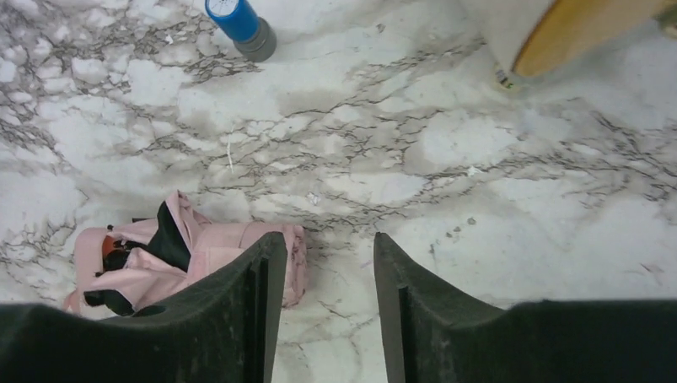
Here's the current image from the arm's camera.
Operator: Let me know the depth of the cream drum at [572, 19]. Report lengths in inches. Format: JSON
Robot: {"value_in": 5.2}
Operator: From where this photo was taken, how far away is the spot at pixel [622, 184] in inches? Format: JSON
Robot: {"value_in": 10.0}
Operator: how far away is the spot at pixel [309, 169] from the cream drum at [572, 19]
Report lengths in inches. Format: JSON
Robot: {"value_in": 7.8}
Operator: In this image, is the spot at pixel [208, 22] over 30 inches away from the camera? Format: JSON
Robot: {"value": false}
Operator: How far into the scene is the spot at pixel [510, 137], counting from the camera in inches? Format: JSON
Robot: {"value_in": 10.6}
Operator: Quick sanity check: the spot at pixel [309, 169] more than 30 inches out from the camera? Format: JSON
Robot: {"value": false}
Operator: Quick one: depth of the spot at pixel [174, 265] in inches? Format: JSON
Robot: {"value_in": 9.6}
